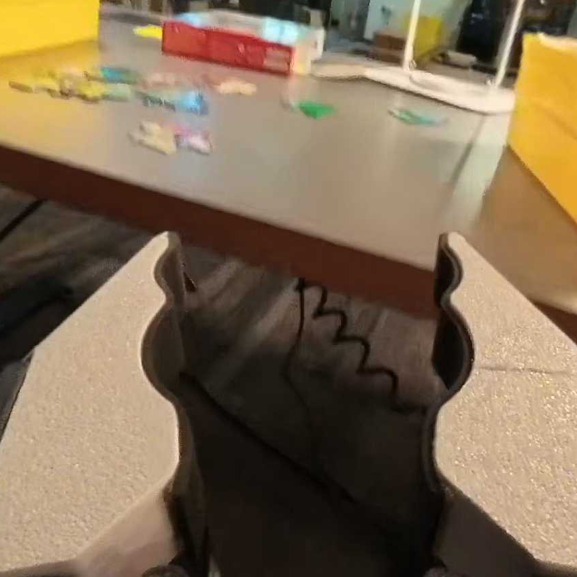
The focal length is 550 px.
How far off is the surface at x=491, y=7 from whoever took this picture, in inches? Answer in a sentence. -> The camera's distance to the surface at x=491, y=7 comes out to 186.7 inches.
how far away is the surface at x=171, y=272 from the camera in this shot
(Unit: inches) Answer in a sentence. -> In camera coordinates, the surface at x=171, y=272 has a depth of 4.8 inches.
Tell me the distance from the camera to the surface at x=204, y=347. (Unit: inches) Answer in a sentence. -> The depth at the surface at x=204, y=347 is 53.8 inches.
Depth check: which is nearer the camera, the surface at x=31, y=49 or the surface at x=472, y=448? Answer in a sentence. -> Between the surface at x=31, y=49 and the surface at x=472, y=448, the one that comes first in depth is the surface at x=472, y=448.
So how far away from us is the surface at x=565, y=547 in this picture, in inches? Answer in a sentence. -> The image puts the surface at x=565, y=547 at a depth of 2.5 inches.
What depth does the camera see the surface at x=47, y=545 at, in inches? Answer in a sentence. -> Seen from the camera, the surface at x=47, y=545 lies at a depth of 2.6 inches.
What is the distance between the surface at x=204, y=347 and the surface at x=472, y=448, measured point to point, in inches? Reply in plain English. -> Straight-line distance, the surface at x=204, y=347 to the surface at x=472, y=448: 51.9 inches.
